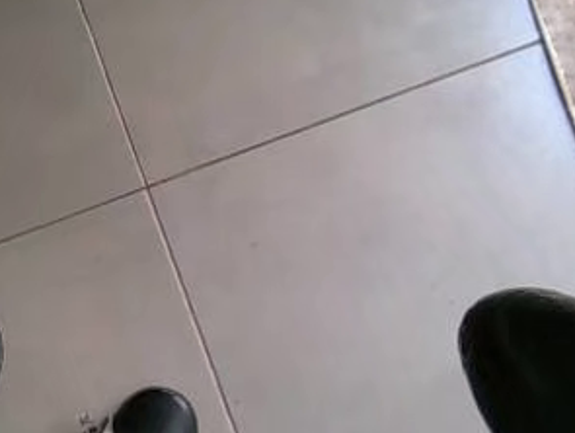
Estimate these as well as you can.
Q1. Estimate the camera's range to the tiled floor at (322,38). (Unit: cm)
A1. That's 67.8 cm.

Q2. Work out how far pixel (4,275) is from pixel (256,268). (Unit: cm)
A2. 21.2 cm

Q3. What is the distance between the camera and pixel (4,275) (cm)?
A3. It's 64.1 cm away.

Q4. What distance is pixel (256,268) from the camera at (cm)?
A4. About 66.0 cm.

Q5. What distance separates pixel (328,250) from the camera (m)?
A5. Around 0.666 m.

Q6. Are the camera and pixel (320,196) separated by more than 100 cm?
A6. No

